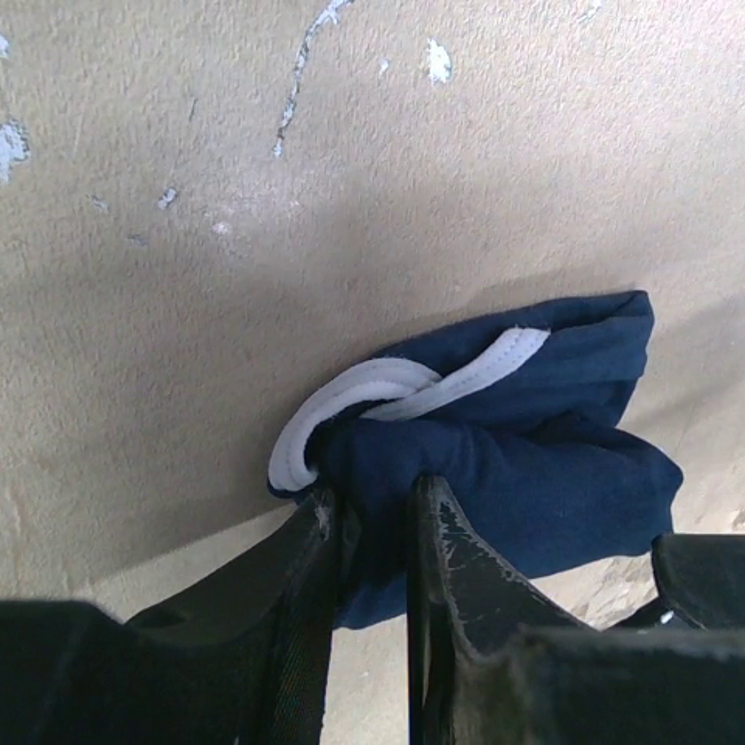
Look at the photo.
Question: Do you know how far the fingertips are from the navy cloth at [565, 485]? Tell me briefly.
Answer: Distance is 4.2 centimetres.

